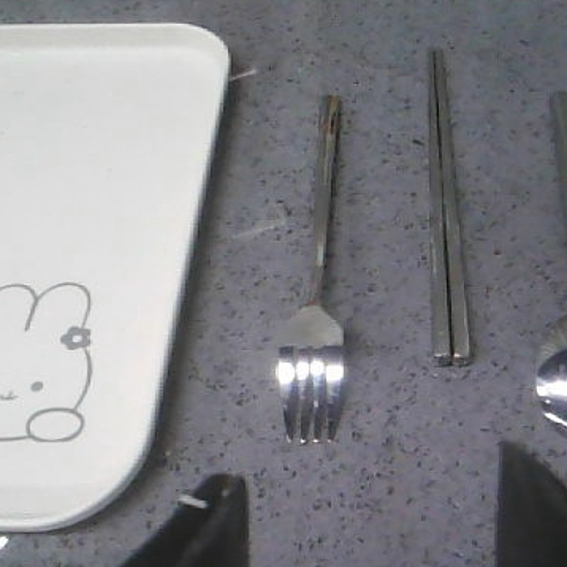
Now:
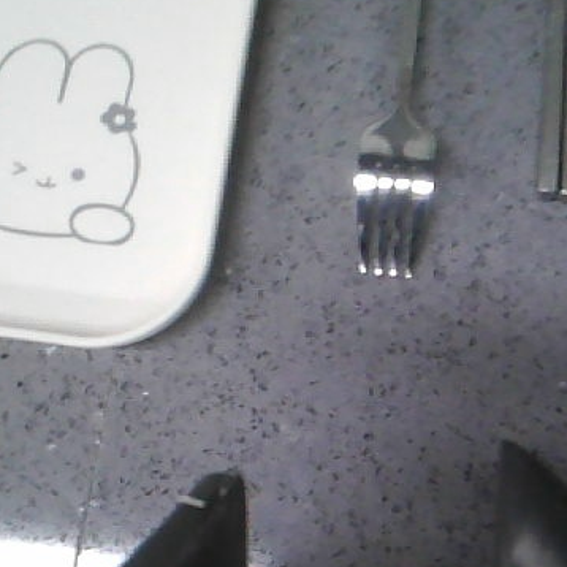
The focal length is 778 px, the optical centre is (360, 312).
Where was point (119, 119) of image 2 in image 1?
[76, 338]
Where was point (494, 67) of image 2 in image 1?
[390, 270]
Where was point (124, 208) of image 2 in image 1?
[76, 409]
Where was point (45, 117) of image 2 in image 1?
[11, 344]
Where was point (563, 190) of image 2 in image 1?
[455, 354]
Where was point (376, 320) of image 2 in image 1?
[302, 481]
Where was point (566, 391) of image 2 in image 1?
[480, 527]
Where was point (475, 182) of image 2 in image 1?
[383, 358]
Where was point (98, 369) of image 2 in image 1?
[43, 556]
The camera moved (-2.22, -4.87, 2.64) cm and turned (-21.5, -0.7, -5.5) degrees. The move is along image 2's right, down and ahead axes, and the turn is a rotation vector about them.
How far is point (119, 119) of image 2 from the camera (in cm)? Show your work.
Match in image 1: (76, 338)
Lens distortion: small
Corrected for the turn = (76, 338) rotated by (21.5, 0.7, 5.5) degrees = (81, 6)
Disparity in y = 6 - 119 = -113 px
Pixels from centre = 6 - 312 = -306 px
Depth = (focal length · move down - pixels from centre · move ahead) / disparity = (778 · (-4.87) - (-306) · 2.64) / (-113) = (-3788.86 - (-807.84)) / (-113) = -2981.02 / (-113) = 26.4 cm
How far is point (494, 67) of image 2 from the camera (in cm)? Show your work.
Match in image 1: (390, 270)
Lens distortion: small
Corrected for the turn = (390, 270) rotated by (21.5, 0.7, 5.5) degrees = (422, -40)
Disparity in y = -40 - 67 = -107 px
Pixels from centre = -40 - 312 = -352 px
Depth = (focal length · move down - pixels from centre · move ahead) / disparity = (778 · (-4.87) - (-352) · 2.64) / (-107) = (-3788.86 - (-929.28)) / (-107) = -2859.58 / (-107) = 26.7 cm
